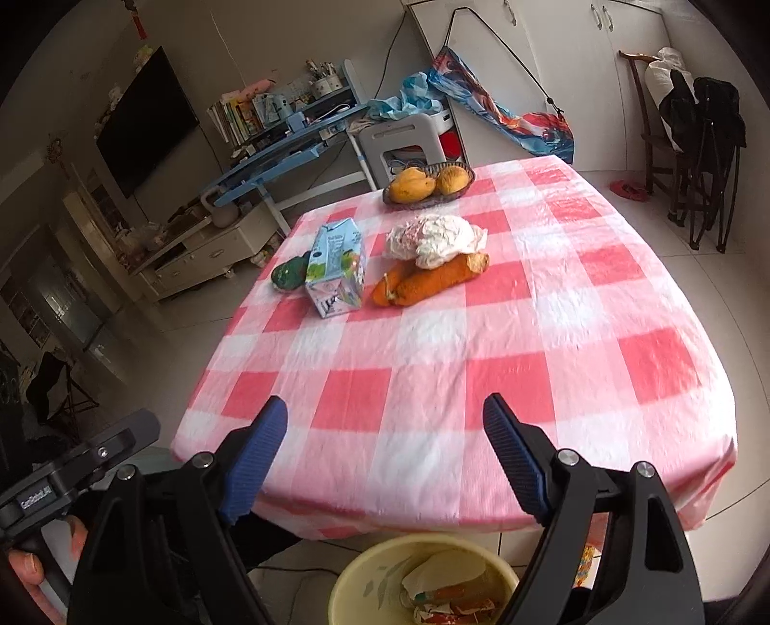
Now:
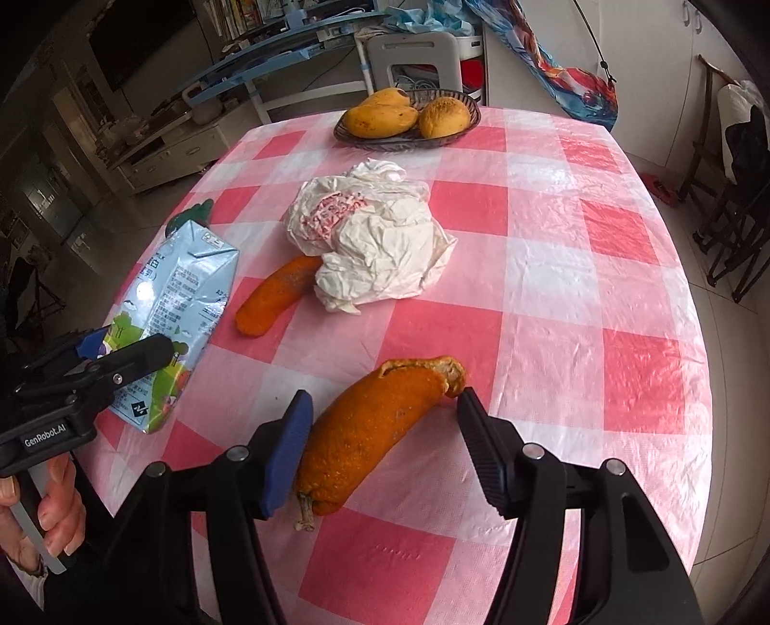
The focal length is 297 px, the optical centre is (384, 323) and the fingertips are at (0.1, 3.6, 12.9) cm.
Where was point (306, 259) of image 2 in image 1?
[401, 266]
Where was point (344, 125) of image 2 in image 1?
[389, 197]
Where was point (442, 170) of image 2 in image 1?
[463, 211]
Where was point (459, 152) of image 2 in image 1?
[469, 199]
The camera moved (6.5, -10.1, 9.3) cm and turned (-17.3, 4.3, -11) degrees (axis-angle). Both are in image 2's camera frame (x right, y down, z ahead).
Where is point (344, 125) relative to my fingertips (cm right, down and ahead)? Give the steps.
Same point in image 1: (389, 197)
Lens distortion: too large to triangulate
Depth ≈ 24.6 cm
Right of the camera ≈ -4.0 cm
Down from the camera ≈ -19.7 cm
Offset = (right, down, depth) − fingertips = (-4.0, -19.7, 24.6) − (0.1, 3.6, 12.9) = (-4.1, -23.3, 11.7) cm
Would closing now pinch that exact spot? no
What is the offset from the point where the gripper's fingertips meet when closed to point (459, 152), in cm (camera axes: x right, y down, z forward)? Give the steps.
Same point in image 1: (469, 199)
Lens distortion: too large to triangulate
Depth ≈ 21.6 cm
Right of the camera ≈ 6.4 cm
Down from the camera ≈ -14.5 cm
Offset = (right, down, depth) − fingertips = (6.4, -14.5, 21.6) − (0.1, 3.6, 12.9) = (6.3, -18.1, 8.7) cm
Would closing now pinch that exact spot? no
